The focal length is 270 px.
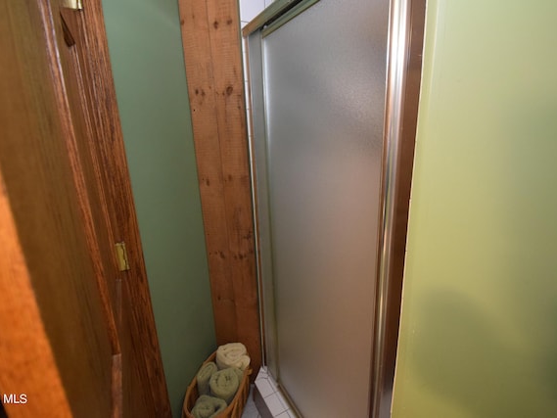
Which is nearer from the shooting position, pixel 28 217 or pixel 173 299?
pixel 28 217

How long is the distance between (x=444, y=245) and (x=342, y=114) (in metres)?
0.44

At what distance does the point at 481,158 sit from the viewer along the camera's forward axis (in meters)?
0.49

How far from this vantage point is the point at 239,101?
1245 millimetres

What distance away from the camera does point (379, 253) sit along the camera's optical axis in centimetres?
66

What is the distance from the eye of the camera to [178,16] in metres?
1.18

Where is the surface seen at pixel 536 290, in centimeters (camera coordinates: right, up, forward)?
(57, -18, 58)

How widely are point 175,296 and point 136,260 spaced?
1.05ft

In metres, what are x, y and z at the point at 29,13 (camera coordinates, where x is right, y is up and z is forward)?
(-0.27, 0.21, 0.29)

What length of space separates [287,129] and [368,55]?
44 cm

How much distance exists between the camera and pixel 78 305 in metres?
0.32

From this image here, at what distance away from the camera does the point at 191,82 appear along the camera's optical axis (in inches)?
48.8

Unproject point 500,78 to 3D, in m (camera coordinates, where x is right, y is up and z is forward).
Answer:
(0.39, 0.23, 0.46)

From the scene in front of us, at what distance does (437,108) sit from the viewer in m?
0.48

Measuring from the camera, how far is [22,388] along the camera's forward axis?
0.22 m

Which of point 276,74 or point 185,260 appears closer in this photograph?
point 276,74

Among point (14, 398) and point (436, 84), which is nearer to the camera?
point (14, 398)

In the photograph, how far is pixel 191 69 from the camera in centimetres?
123

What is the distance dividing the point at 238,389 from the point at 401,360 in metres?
0.99

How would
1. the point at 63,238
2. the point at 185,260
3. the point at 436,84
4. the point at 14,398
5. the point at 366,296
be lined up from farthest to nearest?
the point at 185,260
the point at 366,296
the point at 436,84
the point at 63,238
the point at 14,398

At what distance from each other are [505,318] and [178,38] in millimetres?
1503

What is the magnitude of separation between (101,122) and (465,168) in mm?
999

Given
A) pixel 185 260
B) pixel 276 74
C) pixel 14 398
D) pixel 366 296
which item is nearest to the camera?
pixel 14 398
